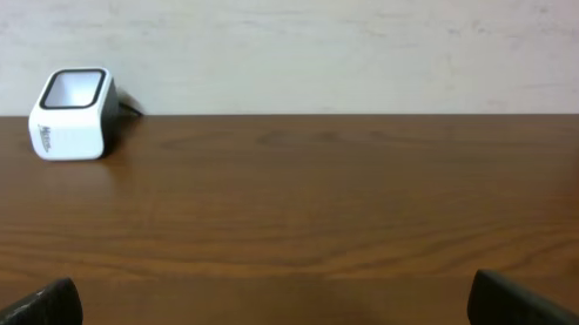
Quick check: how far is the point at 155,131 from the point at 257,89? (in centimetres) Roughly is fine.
Approximately 17 centimeters.
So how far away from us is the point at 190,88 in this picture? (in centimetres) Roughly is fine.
About 58 centimeters from the camera.
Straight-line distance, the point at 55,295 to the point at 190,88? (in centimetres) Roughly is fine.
About 53 centimeters, straight-line.
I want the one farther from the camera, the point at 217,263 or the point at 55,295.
The point at 217,263, by depth.
